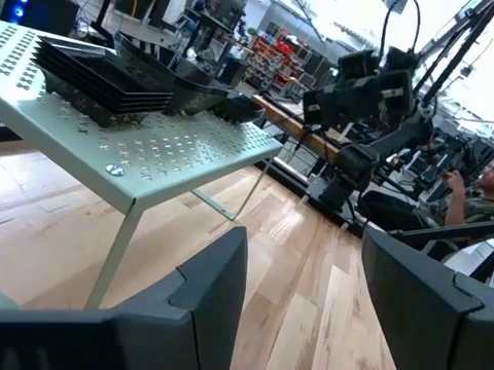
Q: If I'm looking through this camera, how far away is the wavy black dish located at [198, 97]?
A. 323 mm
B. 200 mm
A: A
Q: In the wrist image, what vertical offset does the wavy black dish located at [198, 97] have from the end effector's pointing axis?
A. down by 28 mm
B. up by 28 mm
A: B
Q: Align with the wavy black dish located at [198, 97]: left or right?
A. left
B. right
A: A
